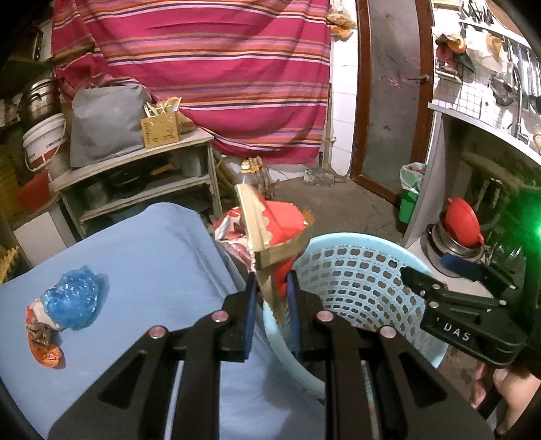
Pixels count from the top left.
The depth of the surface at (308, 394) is 5.9 inches.
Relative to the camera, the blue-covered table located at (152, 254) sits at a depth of 12.0 inches.
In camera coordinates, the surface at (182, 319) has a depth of 8.5 inches.
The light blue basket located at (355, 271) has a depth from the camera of 13.3 inches.
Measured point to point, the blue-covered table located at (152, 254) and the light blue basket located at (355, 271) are 13.8 inches apart.
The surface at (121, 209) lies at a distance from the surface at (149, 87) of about 27.0 inches.
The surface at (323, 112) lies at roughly 55.8 inches from the camera.
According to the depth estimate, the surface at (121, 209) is 35.0 inches from the camera.
